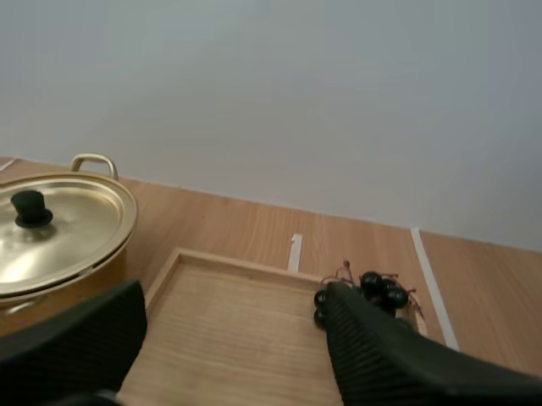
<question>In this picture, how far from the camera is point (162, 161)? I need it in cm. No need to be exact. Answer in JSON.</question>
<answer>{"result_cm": 48}</answer>
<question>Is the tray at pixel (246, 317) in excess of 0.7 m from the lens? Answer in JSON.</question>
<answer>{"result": false}</answer>
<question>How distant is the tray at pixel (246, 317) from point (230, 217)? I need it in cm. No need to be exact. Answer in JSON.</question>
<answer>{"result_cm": 17}</answer>
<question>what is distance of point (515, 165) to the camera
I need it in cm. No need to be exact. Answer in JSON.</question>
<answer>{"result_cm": 40}</answer>
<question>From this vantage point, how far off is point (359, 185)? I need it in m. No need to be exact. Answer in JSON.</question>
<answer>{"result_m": 0.45}</answer>
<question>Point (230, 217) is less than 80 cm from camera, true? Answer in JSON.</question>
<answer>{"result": true}</answer>
